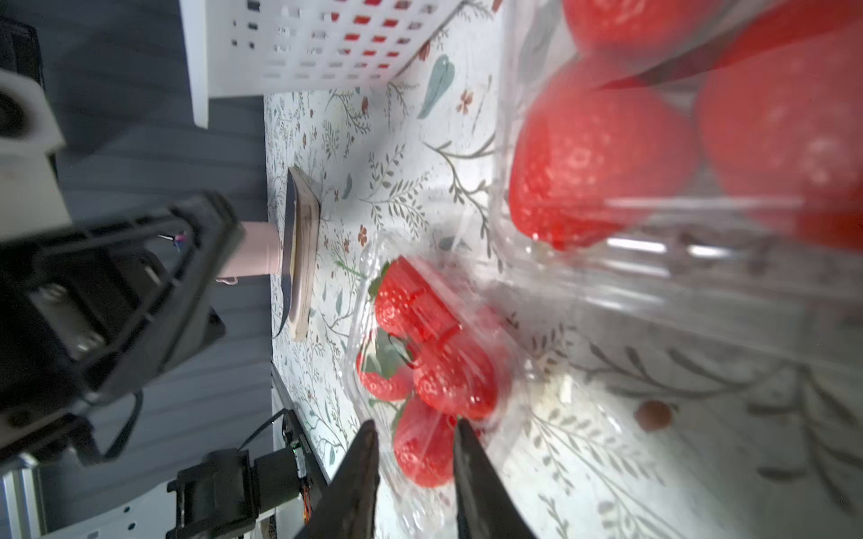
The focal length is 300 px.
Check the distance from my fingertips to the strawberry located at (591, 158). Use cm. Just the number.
8.7
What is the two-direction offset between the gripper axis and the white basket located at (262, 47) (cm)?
6.5 to the left, 10.7 up
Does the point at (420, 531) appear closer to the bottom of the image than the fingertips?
yes
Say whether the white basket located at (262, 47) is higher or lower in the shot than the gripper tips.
higher
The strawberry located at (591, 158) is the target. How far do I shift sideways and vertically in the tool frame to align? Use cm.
3.8 to the right, 7.8 up
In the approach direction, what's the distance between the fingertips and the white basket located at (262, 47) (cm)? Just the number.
8.3
